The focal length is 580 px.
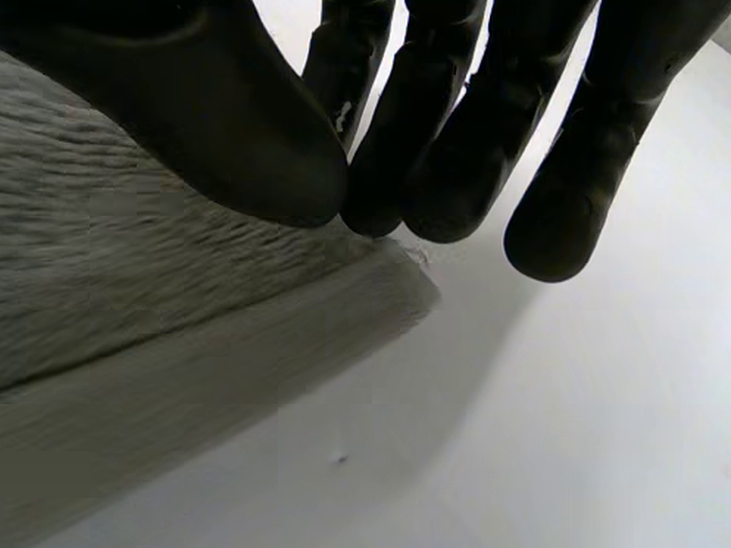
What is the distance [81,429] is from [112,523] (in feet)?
0.05

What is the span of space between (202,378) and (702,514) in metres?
0.13

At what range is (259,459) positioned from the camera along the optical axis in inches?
4.14

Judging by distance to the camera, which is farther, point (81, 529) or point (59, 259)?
point (59, 259)

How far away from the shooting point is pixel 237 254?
0.438ft

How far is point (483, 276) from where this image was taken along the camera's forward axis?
0.17 m

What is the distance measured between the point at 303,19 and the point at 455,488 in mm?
180

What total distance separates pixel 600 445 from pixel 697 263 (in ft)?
0.38

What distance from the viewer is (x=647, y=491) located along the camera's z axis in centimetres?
14.0

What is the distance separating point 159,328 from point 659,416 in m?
0.13

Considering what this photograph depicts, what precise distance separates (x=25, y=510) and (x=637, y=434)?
138mm

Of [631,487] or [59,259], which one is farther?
[631,487]

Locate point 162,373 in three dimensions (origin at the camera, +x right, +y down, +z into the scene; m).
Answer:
(-0.038, 0.019, 0.108)

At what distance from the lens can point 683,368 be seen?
0.18 meters

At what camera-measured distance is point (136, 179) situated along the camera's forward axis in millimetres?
134

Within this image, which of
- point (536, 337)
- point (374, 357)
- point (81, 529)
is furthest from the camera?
point (536, 337)

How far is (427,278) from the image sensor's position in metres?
0.15

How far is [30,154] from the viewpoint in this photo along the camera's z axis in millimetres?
126

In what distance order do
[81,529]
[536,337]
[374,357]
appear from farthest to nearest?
1. [536,337]
2. [374,357]
3. [81,529]

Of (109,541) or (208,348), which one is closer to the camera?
(109,541)

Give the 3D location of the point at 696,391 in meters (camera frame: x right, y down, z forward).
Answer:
(0.099, 0.035, 0.172)

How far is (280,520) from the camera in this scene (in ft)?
0.33

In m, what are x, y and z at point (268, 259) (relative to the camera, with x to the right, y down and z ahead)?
(-0.023, -0.003, 0.137)
